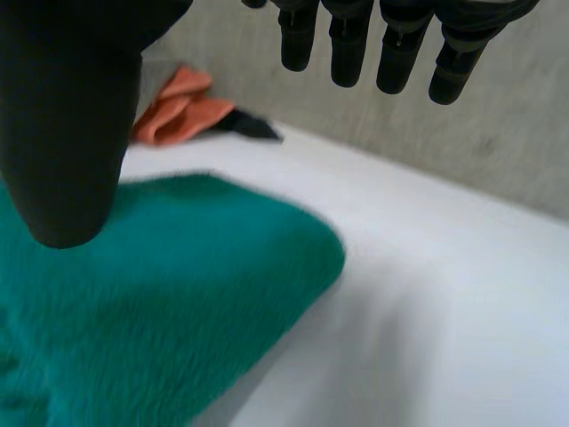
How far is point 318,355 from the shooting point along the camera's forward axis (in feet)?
0.685

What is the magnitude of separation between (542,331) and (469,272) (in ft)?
0.237

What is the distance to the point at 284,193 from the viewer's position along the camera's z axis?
0.410 m

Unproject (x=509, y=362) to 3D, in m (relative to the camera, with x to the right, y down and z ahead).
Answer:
(0.150, 0.100, 0.228)

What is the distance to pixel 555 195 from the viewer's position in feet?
1.669

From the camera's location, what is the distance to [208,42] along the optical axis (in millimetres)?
797

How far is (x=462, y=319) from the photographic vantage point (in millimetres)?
259

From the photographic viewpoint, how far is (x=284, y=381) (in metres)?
0.190

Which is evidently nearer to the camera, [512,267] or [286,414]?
[286,414]

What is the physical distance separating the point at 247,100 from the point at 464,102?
1.442 feet

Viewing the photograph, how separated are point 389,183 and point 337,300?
30.4 cm

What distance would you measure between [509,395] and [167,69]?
52.7cm

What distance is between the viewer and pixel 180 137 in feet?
1.615

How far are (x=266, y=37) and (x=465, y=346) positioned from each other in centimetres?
66.6

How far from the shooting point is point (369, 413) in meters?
0.180

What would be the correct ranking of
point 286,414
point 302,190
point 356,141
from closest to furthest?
1. point 286,414
2. point 302,190
3. point 356,141

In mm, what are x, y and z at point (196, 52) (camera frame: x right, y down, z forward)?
(-200, -376, 826)

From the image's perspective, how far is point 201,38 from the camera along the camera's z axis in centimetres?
80.7

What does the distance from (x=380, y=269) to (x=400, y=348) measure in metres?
0.088

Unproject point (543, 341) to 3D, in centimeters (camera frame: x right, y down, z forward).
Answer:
(19.2, 9.5, 25.3)

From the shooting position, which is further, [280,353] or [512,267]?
[512,267]

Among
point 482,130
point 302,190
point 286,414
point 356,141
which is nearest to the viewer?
point 286,414

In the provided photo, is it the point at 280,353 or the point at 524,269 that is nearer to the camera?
the point at 280,353
